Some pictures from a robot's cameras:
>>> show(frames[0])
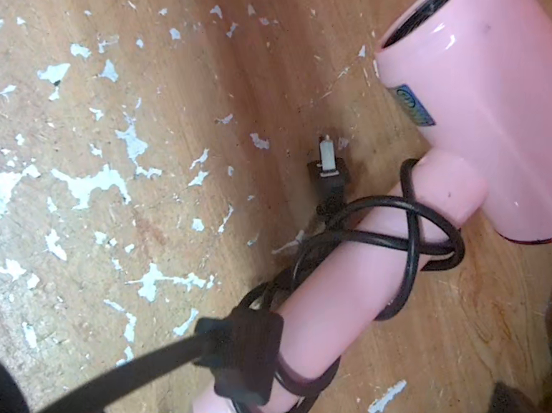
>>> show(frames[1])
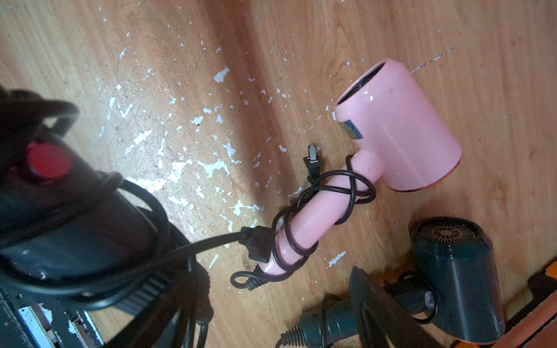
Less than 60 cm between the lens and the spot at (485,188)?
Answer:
Yes.
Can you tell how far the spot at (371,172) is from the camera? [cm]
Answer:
19.9 cm from the camera.
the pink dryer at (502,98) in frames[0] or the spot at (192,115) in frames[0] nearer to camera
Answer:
The pink dryer at (502,98) in frames[0] is nearer the lens.
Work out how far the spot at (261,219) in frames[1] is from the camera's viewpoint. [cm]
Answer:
I'd say 23.8 cm.
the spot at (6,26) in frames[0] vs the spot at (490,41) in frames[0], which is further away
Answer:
The spot at (6,26) in frames[0].
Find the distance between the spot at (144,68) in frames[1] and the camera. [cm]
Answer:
Approximately 20.2 cm.
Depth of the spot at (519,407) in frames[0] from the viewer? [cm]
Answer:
The spot at (519,407) in frames[0] sits about 8.8 cm away.
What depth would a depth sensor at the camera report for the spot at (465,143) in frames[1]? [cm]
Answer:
Roughly 26.8 cm from the viewpoint.
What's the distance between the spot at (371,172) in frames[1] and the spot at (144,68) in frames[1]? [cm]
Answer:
My estimate is 25.4 cm.
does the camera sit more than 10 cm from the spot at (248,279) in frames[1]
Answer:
Yes.
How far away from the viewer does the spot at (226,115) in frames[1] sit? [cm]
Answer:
Roughly 21.9 cm from the viewpoint.
